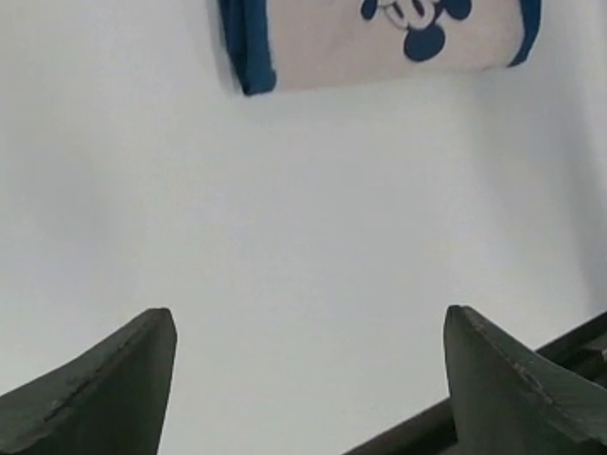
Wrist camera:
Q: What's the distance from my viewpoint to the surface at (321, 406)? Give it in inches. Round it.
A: around 17 in
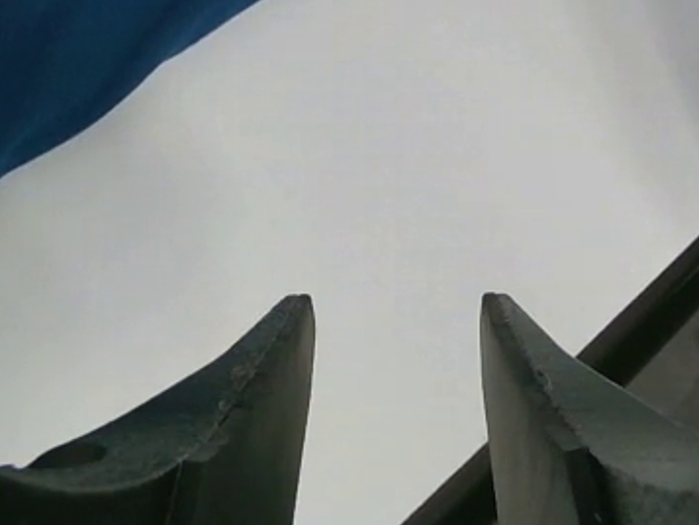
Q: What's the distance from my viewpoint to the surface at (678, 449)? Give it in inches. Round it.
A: around 3 in
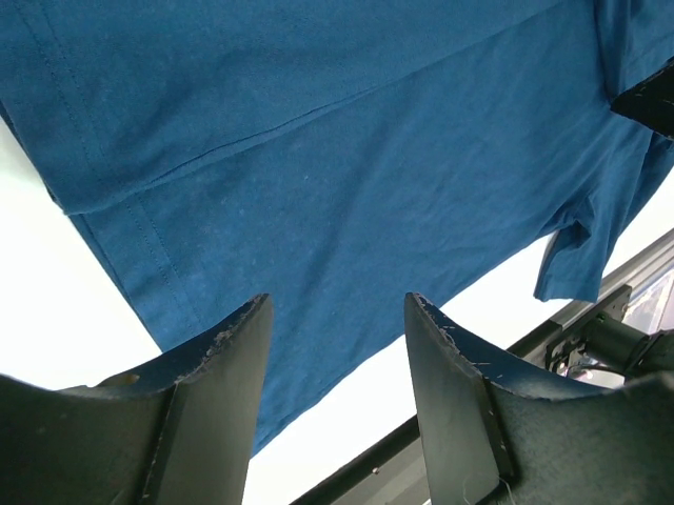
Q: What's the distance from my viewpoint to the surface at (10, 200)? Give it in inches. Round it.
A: around 6 in
